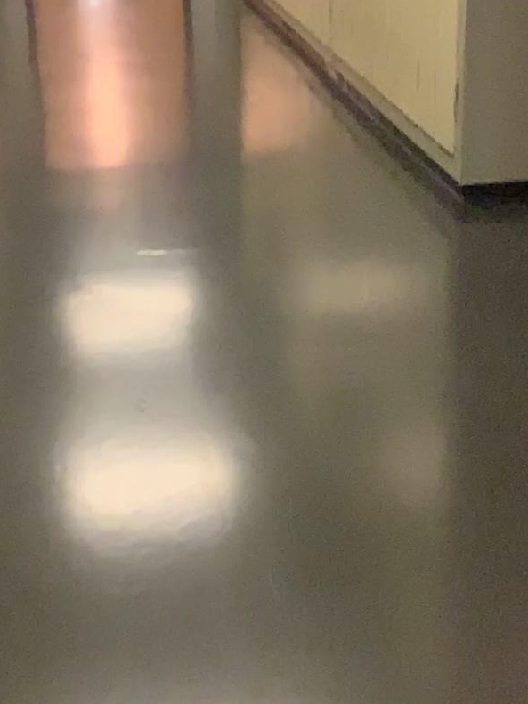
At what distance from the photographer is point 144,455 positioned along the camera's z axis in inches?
133

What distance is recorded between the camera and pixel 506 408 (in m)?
3.58

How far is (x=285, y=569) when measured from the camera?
9.33 feet

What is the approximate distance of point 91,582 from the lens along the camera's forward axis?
2811mm

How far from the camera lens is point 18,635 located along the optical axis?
2.62 meters

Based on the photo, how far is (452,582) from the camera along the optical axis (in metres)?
2.77

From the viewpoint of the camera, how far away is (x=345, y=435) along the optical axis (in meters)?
3.46
